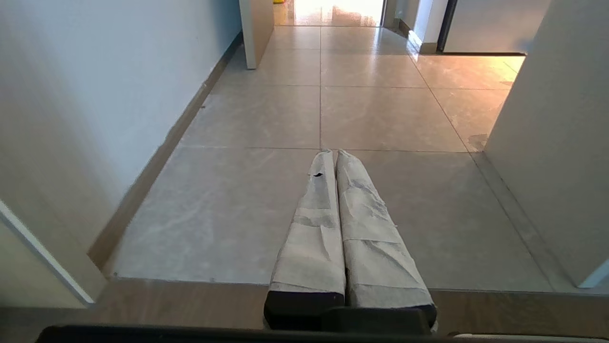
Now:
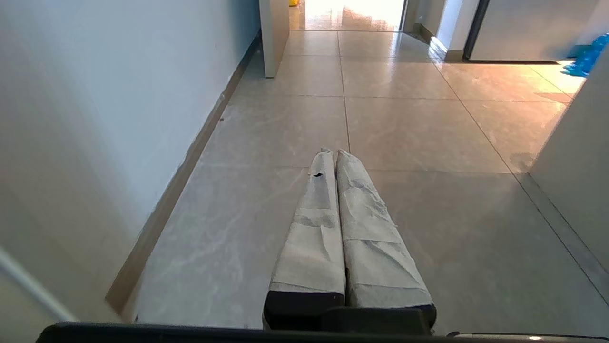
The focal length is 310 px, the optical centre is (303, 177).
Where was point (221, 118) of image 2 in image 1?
[203, 105]
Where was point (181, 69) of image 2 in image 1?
[160, 56]
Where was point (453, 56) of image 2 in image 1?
[427, 49]
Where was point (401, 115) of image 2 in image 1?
[372, 102]
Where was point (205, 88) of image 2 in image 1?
[185, 76]
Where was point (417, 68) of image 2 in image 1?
[393, 60]
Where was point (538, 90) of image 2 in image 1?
[504, 79]
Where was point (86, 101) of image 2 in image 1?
[67, 77]
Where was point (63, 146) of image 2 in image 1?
[46, 115]
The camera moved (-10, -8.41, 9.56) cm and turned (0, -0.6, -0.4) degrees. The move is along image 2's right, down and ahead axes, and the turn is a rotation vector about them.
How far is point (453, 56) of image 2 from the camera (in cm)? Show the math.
Match in image 1: (427, 49)
Lens distortion: small
Without the rotation = (427, 49) rotated by (0, 0.6, 0.4) degrees = (432, 49)
Parallax in x = 432 - 453 = -21 px
Pixels from centre = 432 - 303 = 129 px
Depth = (focal length * move right - pixels from centre * move ahead) / parallax = (310 * (-10) - 129 * 9.56) / (-21) = (-3100 - 1233.24) / (-21) = -4333.24 / (-21) = 206.3 cm
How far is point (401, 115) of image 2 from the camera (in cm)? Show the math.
Match in image 1: (372, 102)
Lens distortion: small
Without the rotation = (372, 102) rotated by (0, 0.6, 0.4) degrees = (376, 102)
Parallax in x = 376 - 401 = -25 px
Pixels from centre = 376 - 303 = 73 px
Depth = (focal length * move right - pixels from centre * move ahead) / parallax = (310 * (-10) - 73 * 9.56) / (-25) = (-3100 - 697.88) / (-25) = -3797.88 / (-25) = 151.9 cm
